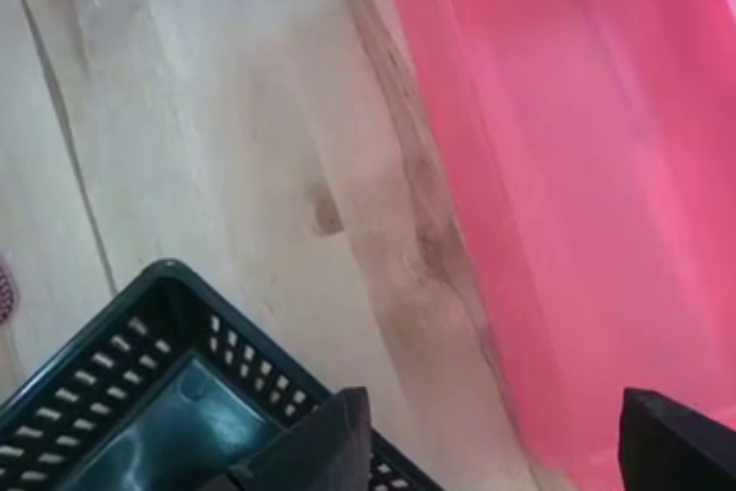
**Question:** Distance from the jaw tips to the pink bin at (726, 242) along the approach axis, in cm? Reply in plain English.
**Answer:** The along-axis distance from the fingertips to the pink bin at (726, 242) works out to 19.8 cm.

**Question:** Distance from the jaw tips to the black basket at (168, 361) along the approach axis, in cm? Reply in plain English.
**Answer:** The along-axis distance from the fingertips to the black basket at (168, 361) works out to 11.1 cm.

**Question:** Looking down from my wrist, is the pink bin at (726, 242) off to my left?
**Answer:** No

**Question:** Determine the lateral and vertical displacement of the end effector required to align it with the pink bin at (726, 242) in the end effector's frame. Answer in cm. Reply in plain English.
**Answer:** The alignment correction needed for the pink bin at (726, 242) in the end effector's frame is 11.7 cm right and 2.2 cm down.

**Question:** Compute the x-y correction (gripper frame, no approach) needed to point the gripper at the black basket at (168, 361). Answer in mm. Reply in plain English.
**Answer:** To line the gripper up with the black basket at (168, 361) in its own frame, it should move 105 mm left and 41 mm down.

